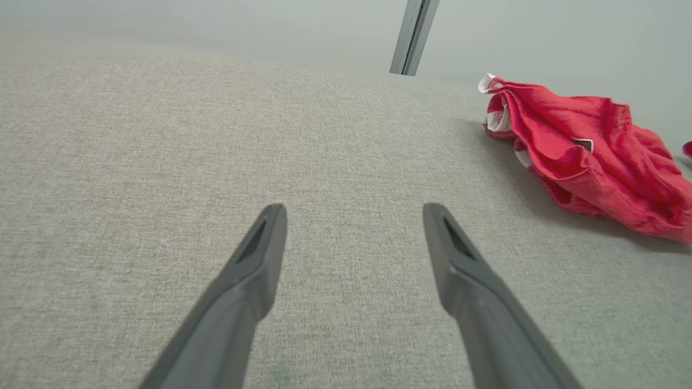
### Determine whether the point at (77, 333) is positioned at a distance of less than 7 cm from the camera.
nope

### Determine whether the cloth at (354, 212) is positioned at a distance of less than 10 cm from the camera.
nope

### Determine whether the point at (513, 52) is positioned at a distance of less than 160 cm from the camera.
yep

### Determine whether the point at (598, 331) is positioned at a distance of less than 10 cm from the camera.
nope

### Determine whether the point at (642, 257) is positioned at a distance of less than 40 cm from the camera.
yep

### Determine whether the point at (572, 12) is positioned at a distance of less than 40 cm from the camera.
nope

